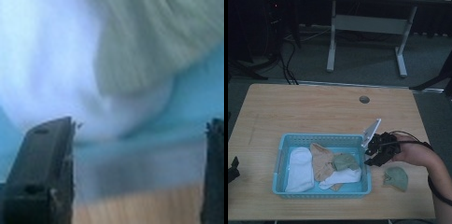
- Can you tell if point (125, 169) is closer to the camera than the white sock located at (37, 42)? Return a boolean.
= True
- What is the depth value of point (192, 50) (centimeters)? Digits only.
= 19
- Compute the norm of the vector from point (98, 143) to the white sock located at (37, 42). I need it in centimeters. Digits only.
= 5
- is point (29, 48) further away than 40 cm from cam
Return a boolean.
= False
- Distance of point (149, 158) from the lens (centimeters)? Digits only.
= 13
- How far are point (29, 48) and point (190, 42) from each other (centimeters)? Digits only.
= 6
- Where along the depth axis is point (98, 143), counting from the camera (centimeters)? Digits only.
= 19
